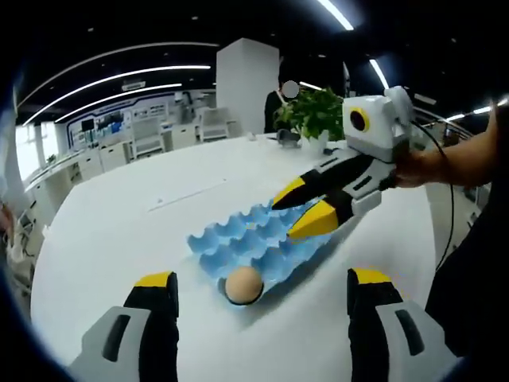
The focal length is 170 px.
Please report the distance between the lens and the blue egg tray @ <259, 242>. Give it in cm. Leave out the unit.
24.4
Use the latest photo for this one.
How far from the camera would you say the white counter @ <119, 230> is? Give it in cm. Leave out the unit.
27.3
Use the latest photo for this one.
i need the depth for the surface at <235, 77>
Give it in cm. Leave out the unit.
277.5
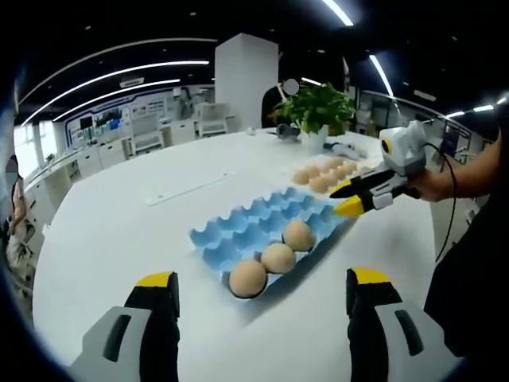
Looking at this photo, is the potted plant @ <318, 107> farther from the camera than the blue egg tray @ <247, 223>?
Yes
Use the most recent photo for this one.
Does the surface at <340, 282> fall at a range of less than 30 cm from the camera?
Yes
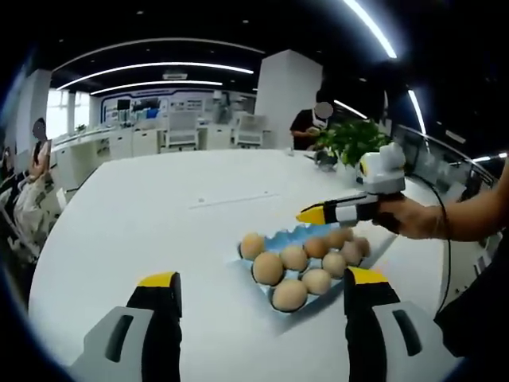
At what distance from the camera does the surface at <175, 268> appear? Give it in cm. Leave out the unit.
23.4
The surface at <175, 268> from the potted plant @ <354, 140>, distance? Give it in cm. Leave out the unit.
80.1
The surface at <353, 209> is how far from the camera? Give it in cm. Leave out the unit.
21.7
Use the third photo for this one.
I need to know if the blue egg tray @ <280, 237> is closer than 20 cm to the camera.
No
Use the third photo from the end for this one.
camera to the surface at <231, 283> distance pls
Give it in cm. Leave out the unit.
16.1
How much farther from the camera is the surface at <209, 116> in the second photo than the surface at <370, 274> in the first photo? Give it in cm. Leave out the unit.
244.2
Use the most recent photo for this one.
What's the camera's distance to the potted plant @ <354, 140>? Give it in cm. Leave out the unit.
66.0
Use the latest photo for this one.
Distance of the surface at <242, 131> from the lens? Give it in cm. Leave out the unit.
265.1
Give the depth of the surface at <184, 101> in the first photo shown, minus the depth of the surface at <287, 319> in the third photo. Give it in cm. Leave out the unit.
549.7
